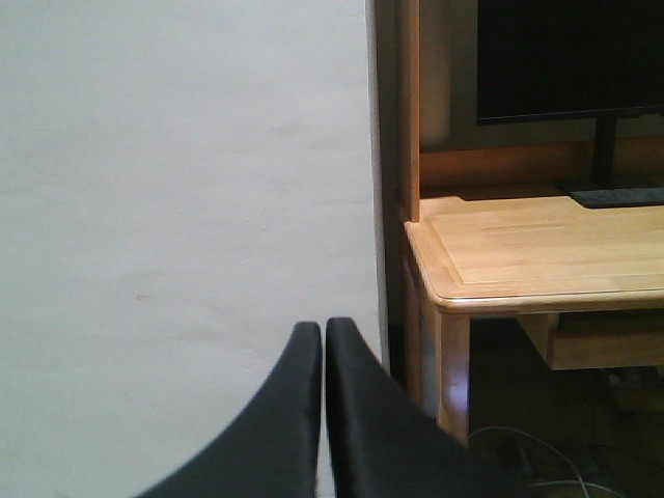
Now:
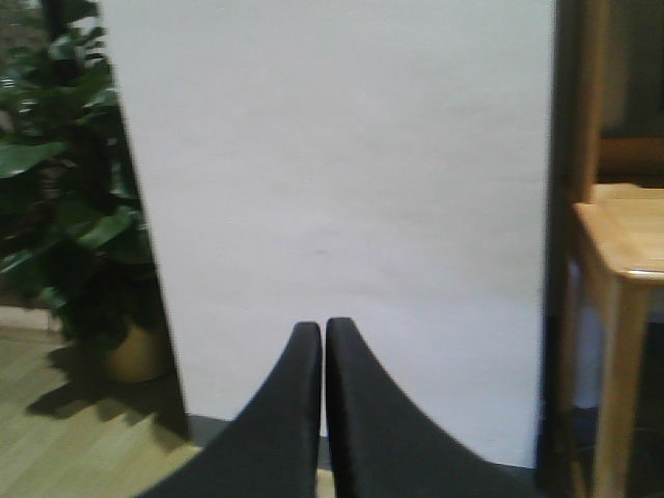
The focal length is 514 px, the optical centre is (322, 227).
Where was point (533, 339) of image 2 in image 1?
hidden
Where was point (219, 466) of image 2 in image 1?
on the gripper
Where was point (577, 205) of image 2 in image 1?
[406, 224]
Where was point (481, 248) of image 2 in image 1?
[317, 274]
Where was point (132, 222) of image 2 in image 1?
out of view
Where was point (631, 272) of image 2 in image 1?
[449, 301]
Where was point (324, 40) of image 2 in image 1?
[119, 47]
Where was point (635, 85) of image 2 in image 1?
[455, 99]
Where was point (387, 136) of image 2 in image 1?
[204, 157]
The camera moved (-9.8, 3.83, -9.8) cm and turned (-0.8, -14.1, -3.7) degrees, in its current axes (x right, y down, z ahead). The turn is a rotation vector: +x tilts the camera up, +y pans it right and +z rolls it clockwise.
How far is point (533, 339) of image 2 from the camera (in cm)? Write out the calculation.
In image 1: hidden, so can't triangulate
Depth by eye ≈ 105.6 cm
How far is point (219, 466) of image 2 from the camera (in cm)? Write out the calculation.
In image 1: it moves with the camera, so can't triangulate
Depth by eye ≈ 6.6 cm
